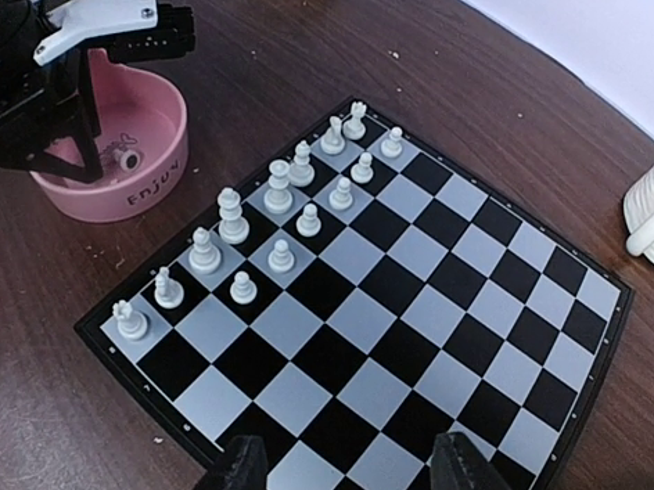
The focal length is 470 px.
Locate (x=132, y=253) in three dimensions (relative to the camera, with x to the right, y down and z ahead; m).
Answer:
(-0.132, 0.008, 0.302)

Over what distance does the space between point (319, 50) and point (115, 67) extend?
0.198 m

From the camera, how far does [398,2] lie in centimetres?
50.2

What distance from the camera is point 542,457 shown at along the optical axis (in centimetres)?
24.3

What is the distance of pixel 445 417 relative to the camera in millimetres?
254

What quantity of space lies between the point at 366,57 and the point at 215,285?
28.2cm

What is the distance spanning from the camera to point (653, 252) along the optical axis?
0.335 meters

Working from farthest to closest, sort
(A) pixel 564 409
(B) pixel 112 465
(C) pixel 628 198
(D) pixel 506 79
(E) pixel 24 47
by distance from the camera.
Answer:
1. (D) pixel 506 79
2. (C) pixel 628 198
3. (A) pixel 564 409
4. (B) pixel 112 465
5. (E) pixel 24 47

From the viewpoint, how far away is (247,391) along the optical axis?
0.251 meters

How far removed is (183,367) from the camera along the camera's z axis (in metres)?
0.253

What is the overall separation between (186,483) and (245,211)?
176 millimetres

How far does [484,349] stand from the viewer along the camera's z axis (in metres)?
0.277

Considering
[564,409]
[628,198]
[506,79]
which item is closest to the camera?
[564,409]

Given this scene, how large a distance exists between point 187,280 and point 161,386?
68 mm

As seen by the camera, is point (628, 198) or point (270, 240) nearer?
point (270, 240)

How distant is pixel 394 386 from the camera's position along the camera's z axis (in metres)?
0.261

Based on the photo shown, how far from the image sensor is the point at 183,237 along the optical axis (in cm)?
29.6

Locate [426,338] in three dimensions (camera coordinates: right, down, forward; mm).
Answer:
(59, 57, 277)

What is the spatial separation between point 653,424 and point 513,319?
0.147 m

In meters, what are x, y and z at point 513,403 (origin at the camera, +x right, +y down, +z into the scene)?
(0.112, 0.098, 0.260)

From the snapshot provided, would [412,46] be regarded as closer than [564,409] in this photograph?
No

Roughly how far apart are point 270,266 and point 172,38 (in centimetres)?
15.0

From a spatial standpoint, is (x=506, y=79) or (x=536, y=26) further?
(x=536, y=26)
